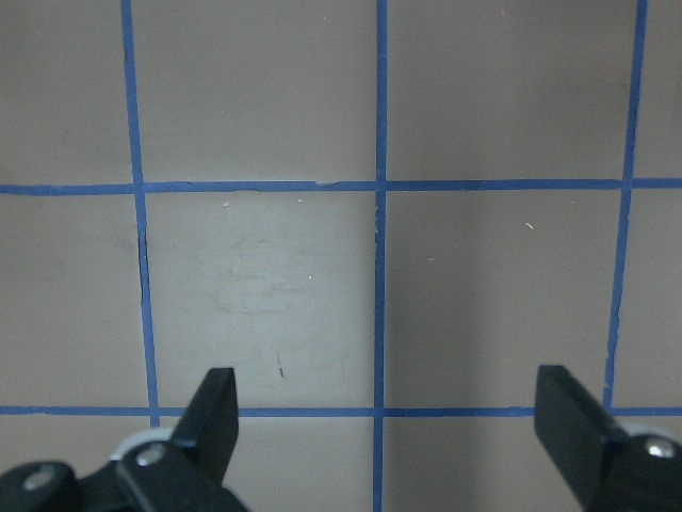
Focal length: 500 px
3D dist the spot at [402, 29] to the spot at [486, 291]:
27 centimeters
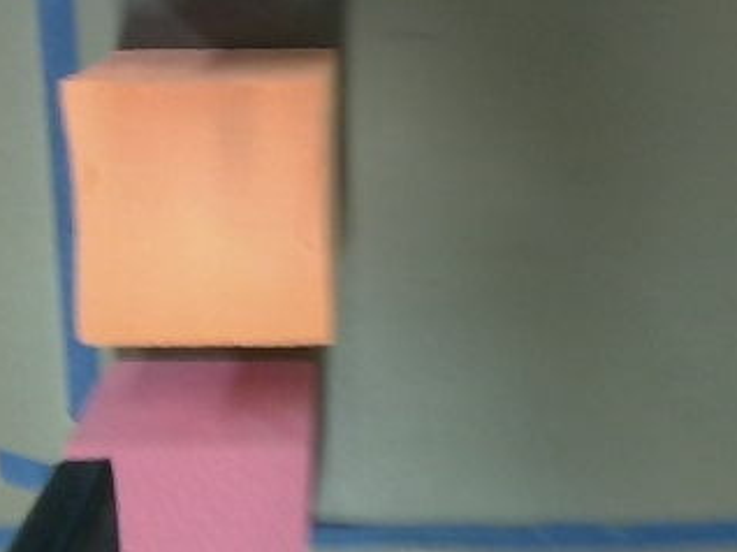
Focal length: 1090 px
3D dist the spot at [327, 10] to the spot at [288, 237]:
8 centimeters
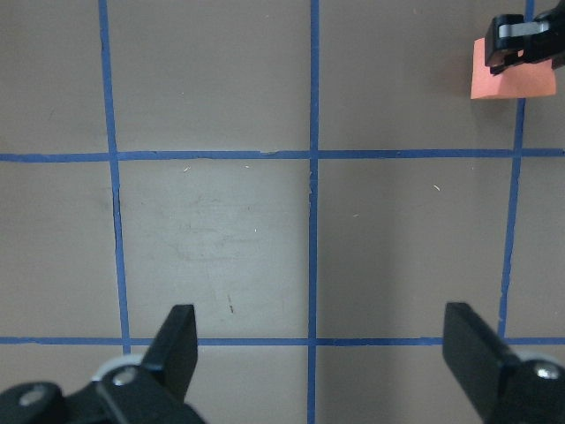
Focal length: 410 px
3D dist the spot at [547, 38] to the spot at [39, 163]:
54 centimeters
